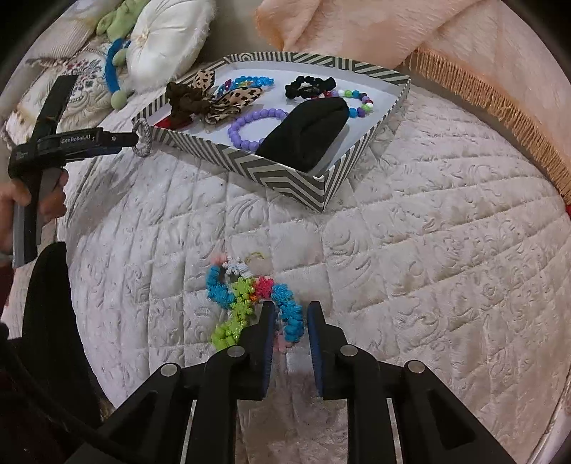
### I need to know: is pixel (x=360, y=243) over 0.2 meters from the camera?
nope

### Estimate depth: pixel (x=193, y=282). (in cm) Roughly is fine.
About 14 centimeters from the camera.

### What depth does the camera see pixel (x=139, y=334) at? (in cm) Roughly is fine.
That's 13 centimeters.

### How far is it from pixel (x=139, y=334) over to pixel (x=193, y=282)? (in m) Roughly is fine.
My estimate is 0.06 meters.

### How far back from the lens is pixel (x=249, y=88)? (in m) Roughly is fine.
The camera is 0.20 meters from pixel (x=249, y=88).

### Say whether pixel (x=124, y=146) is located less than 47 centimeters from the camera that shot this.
yep

